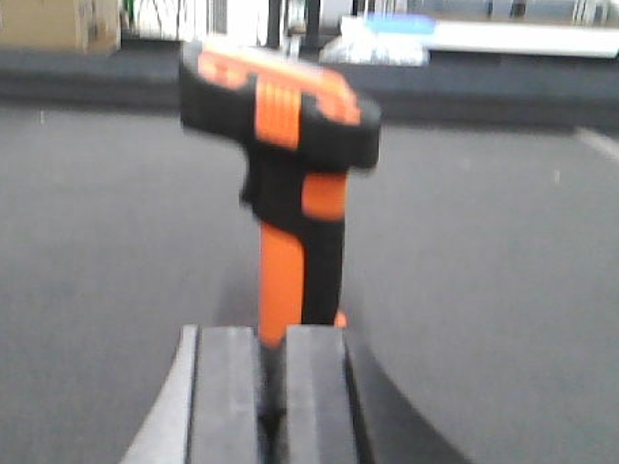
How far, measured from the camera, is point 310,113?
0.302 metres

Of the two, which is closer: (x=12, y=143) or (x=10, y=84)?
(x=12, y=143)

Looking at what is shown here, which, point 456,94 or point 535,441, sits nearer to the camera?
point 535,441

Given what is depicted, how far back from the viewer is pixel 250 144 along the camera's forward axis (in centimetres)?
30.9

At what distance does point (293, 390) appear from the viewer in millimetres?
95

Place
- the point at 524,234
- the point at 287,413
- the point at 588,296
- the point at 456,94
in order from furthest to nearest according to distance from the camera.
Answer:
1. the point at 456,94
2. the point at 524,234
3. the point at 588,296
4. the point at 287,413

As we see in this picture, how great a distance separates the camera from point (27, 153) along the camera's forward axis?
2.420 feet

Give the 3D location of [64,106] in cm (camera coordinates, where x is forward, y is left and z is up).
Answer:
(92.5, 34.7, 17.8)

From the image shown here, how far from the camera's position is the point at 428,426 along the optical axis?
9.1 cm

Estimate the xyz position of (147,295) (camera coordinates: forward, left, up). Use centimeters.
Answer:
(47.0, 11.4, -4.5)

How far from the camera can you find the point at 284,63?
324mm

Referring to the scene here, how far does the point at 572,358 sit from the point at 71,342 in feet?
1.006

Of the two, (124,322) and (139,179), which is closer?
(124,322)

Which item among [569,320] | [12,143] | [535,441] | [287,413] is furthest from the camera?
[12,143]

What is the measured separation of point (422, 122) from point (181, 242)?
0.490 meters

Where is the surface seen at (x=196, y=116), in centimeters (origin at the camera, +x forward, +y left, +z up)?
(29.9, 5.1, 5.3)

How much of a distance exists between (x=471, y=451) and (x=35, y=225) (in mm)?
400

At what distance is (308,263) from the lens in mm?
348

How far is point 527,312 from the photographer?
47.6 cm

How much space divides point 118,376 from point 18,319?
0.323 feet

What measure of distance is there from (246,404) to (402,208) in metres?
0.560

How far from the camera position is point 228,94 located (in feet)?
0.967

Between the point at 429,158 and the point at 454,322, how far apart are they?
367mm
